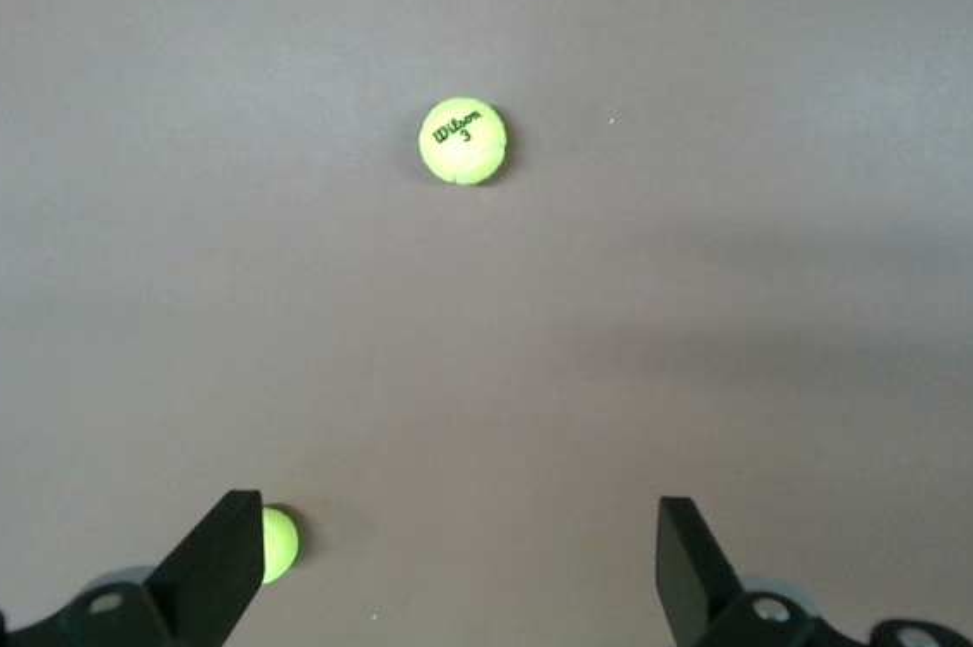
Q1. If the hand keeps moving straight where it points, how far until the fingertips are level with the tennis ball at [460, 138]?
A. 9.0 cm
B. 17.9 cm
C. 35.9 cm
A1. C

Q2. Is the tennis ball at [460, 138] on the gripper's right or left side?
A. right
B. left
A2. B

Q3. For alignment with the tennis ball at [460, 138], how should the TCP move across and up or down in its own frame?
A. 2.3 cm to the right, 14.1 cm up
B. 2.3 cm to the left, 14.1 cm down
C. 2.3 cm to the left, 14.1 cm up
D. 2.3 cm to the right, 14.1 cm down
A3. C

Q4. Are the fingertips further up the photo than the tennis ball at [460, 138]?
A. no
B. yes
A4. A

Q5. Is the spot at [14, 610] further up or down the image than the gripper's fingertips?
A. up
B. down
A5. B

